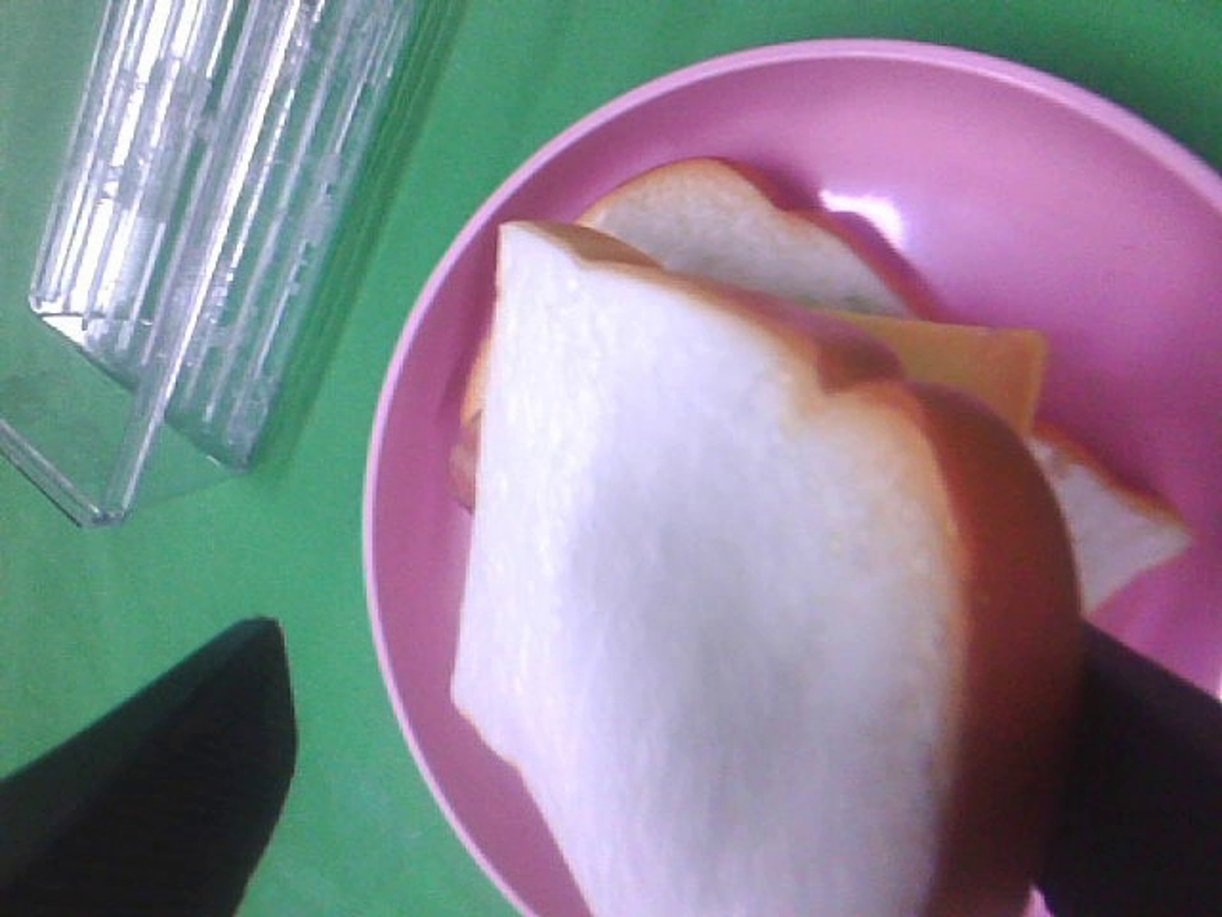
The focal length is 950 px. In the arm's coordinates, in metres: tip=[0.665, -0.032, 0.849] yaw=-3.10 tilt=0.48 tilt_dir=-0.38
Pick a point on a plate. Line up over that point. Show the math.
Plate: pixel (1045, 211)
Going straight down, the gripper lands at: (810, 483)
Offset right in the picture ≈ 0.045 m
Offset up in the picture ≈ 0.060 m
Picture right, in the arm's axes = (cos(yaw), sin(yaw)) = (cos(-3.10), sin(-3.10)) = (-0.999, -0.042)
Picture up, in the arm's axes = (-sin(yaw), cos(yaw)) = (0.042, -0.999)
Move = offset right * picture right + offset up * picture up = 0.045 * (-0.999, -0.042) + 0.060 * (0.042, -0.999) = (-0.042, -0.062) m
Goal = tip + move = (0.665, -0.032) + (-0.042, -0.062) = (0.623, -0.094) m
Distance to move = sqrt((-0.042)^2 + (-0.062)^2) = 0.075 m
Already lined up (within 0.02 m)? 0.075 >= 0.02, so no
